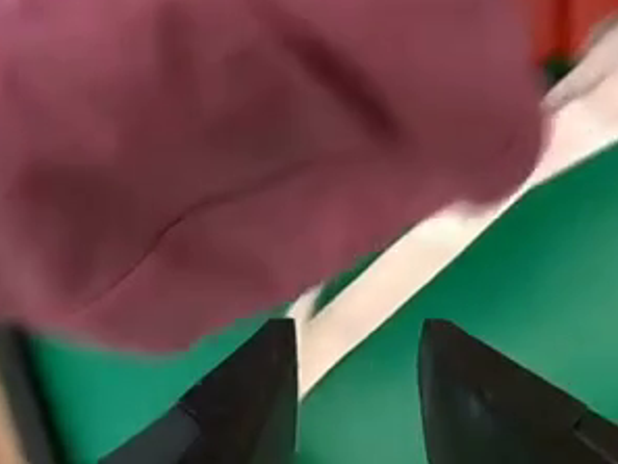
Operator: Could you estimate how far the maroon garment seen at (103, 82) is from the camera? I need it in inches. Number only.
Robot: 4.4
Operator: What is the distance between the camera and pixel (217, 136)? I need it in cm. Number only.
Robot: 12.4
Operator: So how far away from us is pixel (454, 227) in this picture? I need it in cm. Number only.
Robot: 30.8
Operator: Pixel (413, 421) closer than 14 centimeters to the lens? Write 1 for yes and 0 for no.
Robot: 0
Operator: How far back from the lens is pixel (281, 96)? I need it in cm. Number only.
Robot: 11.8
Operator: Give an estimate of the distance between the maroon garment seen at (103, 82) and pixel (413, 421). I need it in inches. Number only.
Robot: 9.0
